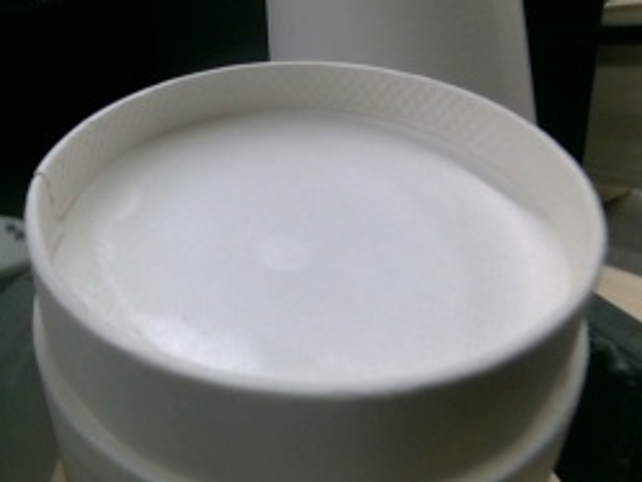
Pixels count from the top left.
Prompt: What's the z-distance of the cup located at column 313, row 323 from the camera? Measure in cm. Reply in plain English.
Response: The camera is 6.9 centimetres from the cup located at column 313, row 323.

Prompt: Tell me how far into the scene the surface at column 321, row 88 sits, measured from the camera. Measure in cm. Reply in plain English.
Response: Approximately 10.5 centimetres.

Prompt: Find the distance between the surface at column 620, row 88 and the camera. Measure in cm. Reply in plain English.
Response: Somewhere near 176.2 centimetres.

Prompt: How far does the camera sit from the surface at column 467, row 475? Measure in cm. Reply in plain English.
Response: Looks like 6.2 centimetres.

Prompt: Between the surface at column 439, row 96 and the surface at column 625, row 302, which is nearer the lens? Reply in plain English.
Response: The surface at column 439, row 96 is in front.

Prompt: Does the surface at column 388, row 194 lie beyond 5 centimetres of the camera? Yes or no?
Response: Yes.

